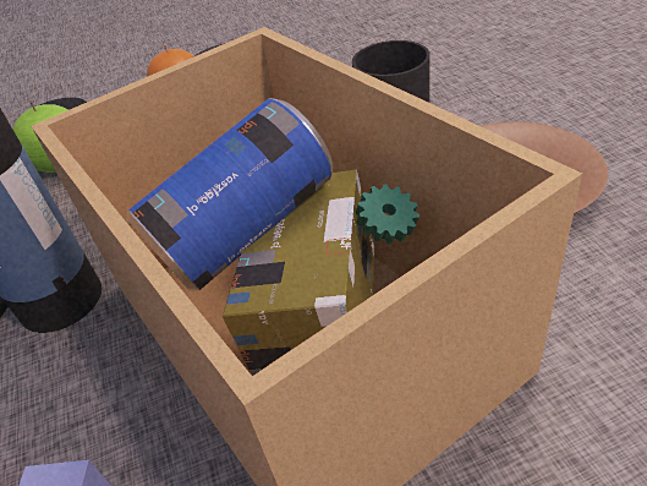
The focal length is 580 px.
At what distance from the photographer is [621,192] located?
1.737ft

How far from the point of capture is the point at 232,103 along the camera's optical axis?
1.608 feet

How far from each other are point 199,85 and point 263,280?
206mm

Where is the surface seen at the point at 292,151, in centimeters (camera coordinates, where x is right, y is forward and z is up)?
(-1.8, 35.0, 5.5)

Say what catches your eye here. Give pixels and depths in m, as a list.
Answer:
- gear (383, 223): 0.363 m

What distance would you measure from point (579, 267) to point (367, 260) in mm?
188

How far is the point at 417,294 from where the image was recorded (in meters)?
0.252

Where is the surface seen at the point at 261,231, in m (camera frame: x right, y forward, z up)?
(-0.039, 0.360, 0.007)

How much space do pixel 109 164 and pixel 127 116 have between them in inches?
1.59

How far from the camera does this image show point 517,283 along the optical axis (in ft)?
1.015

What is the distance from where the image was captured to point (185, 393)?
0.428 metres

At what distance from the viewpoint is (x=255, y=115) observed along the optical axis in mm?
360

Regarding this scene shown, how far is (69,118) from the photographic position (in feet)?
1.357

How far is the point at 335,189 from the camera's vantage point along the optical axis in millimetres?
390

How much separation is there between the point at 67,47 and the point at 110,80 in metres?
0.191
